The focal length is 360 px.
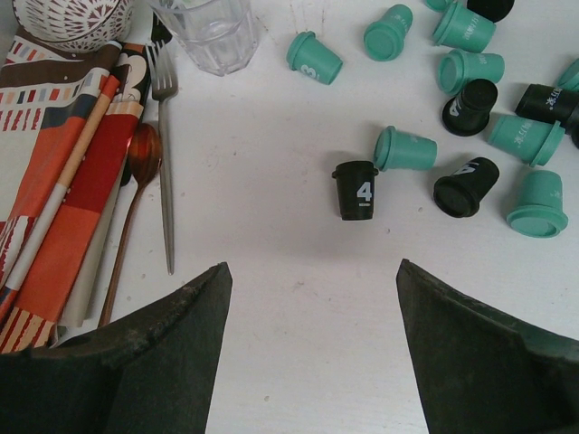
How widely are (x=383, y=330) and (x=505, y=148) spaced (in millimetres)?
172

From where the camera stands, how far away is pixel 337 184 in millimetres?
280

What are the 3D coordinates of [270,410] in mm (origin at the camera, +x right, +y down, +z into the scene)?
(-15, 145, 267)

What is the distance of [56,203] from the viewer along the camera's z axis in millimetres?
303

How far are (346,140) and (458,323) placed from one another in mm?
244

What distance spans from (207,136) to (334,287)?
0.587ft

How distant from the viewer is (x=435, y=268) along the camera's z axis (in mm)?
275

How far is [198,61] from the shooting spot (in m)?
0.331

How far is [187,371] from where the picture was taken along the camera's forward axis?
3.77 inches

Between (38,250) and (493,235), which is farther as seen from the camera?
(38,250)

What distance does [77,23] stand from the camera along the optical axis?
0.362m

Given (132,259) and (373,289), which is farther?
(132,259)

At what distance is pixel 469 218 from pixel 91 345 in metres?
0.280

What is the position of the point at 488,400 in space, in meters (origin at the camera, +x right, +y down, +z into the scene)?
(0.040, 0.037, 0.070)

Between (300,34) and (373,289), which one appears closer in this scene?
(373,289)

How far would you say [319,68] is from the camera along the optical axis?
30.6 centimetres

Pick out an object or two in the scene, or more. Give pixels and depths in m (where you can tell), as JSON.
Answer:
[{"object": "glass", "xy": [210, 32]}, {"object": "striped cloth", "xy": [55, 136], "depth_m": 0.320}, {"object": "patterned bowl", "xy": [71, 18], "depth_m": 0.360}]

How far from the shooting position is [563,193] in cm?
27.5
